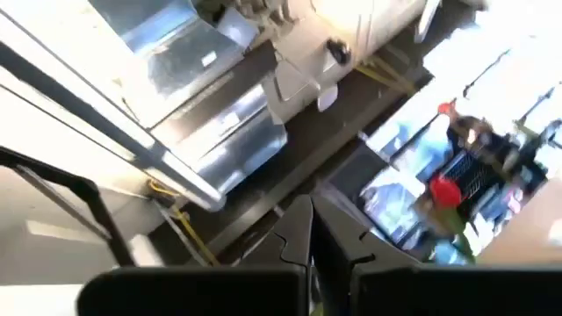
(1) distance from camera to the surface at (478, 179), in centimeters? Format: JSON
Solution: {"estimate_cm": 250.9}
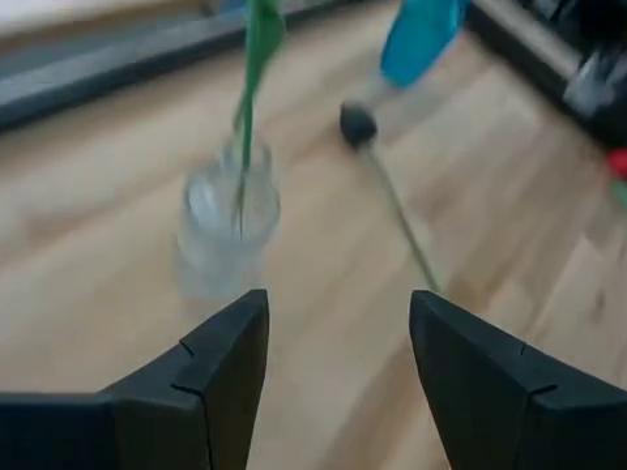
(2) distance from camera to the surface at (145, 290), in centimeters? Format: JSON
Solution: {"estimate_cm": 29.3}
